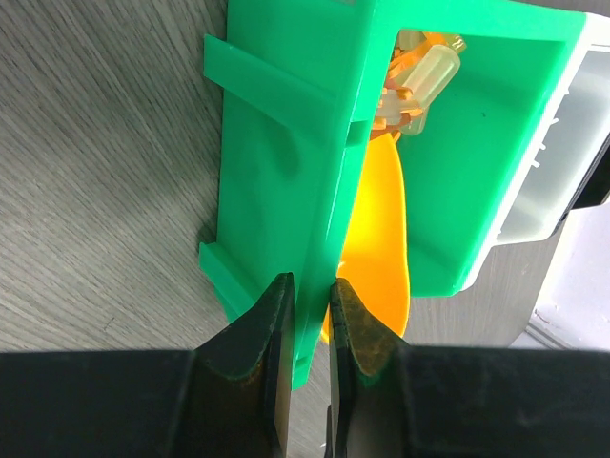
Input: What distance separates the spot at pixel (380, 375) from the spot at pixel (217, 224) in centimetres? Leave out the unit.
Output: 15.8
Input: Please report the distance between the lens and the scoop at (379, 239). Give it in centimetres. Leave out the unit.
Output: 19.5
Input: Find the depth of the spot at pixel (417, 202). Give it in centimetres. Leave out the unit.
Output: 22.2
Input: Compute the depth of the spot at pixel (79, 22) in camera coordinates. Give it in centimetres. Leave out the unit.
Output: 12.2
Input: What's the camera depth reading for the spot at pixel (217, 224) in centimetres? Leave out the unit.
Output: 19.2
